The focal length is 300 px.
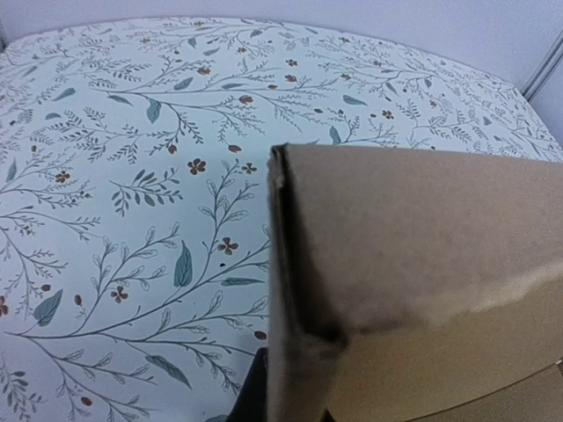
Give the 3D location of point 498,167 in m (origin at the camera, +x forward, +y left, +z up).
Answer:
(0.073, -0.066, 0.012)

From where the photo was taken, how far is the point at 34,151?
9.08 inches

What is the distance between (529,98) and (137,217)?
2.905 feet

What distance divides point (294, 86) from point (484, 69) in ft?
1.70

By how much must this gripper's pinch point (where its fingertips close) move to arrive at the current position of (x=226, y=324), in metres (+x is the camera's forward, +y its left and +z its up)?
(0.095, 0.035, -0.026)

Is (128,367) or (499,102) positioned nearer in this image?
(128,367)

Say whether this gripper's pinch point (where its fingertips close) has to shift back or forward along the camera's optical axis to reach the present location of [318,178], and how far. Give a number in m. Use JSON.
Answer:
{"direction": "back", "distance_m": 0.030}

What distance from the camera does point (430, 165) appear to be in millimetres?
71

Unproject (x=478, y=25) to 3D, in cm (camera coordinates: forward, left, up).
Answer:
(43.3, -40.0, 36.5)

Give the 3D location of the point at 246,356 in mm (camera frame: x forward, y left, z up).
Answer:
(178, 21, -97)

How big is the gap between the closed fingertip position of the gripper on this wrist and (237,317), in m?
0.10

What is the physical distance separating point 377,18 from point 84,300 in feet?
1.89

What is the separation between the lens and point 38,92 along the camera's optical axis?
0.903 ft

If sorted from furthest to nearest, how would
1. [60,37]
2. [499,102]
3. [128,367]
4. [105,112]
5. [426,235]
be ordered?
[499,102]
[60,37]
[105,112]
[128,367]
[426,235]

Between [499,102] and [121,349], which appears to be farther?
[499,102]

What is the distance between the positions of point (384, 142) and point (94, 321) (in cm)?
31.8

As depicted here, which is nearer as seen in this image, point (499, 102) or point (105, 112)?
point (105, 112)

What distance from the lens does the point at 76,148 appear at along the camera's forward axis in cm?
24.2

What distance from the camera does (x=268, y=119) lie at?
298mm

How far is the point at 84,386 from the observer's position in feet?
0.47

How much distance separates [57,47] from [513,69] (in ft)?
3.05

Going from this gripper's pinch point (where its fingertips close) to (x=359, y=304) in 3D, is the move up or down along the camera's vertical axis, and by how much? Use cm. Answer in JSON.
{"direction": "up", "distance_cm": 3.8}

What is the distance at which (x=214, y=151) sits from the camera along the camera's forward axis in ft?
0.87

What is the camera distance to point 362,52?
426mm

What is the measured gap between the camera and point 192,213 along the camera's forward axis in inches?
8.94

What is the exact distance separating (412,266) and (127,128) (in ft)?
0.95

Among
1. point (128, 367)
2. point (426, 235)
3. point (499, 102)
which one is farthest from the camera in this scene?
point (499, 102)
